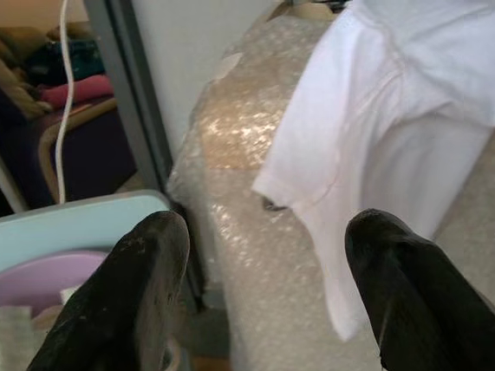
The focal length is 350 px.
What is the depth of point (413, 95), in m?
0.21
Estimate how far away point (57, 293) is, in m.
0.54
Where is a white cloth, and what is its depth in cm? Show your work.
Location: (385, 129)
Edge pixels: (304, 73), (458, 192)
Span in pixels = √((458 − 304)² + (192 − 73)²) = 195 px
Real span ≈ 12.5 cm
Depth = focal length × real span ÷ span in pixels = 350 × 12.5 ÷ 195 = 22.4 cm
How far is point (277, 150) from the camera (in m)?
0.26
